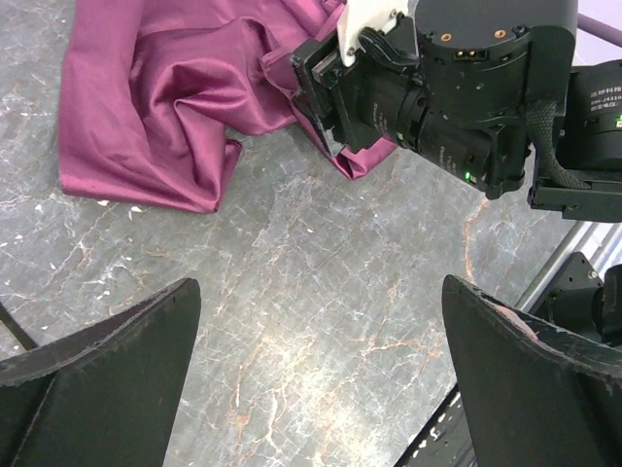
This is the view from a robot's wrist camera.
estimated depth of the surface at 72,116: 13.4 in
measured depth of the surface at 490,271: 19.5 in
sensor-to-surface at 236,29 distance: 13.7 in
less depth (the surface at 350,342 vs the surface at 583,283): the surface at 350,342
